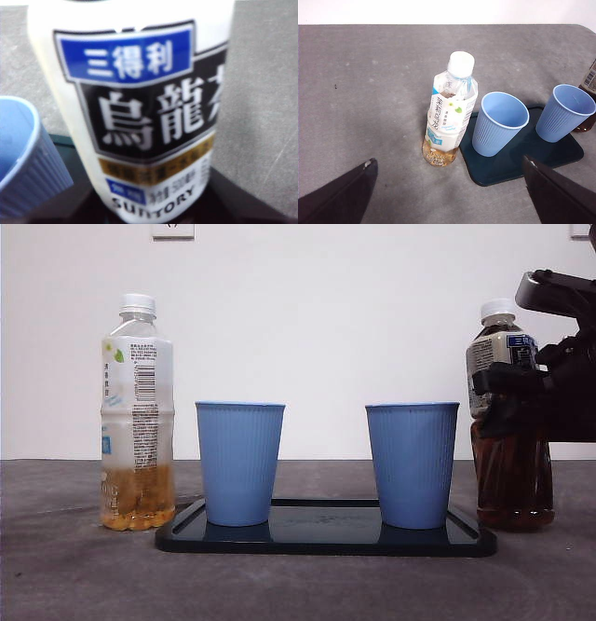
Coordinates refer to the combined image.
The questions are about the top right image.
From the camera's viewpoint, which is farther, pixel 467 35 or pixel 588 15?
pixel 588 15

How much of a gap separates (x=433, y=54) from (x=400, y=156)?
334 mm

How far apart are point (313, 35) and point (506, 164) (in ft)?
1.870

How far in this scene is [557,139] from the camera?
0.456 metres

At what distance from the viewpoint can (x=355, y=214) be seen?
10.0 centimetres

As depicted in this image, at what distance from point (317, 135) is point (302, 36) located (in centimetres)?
31.8

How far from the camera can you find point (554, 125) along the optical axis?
0.425 meters

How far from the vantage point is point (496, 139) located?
353 millimetres

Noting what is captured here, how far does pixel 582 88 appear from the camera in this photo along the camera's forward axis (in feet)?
1.508

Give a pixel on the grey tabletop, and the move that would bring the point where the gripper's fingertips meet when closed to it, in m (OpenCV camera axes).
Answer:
(368, 93), offset (-0.179, -0.070, 0.336)

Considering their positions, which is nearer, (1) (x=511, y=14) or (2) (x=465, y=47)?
(2) (x=465, y=47)

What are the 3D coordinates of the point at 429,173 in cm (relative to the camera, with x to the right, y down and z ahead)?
(-3.6, 10.6, 36.8)

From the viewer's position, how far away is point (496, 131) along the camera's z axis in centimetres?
33.4

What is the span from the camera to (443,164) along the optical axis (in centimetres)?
37.2

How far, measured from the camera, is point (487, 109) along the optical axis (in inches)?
15.14

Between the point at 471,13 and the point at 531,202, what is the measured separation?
0.616 m

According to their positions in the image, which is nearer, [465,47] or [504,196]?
[504,196]

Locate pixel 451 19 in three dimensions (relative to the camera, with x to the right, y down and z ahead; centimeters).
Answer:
(0.3, -31.4, 72.0)
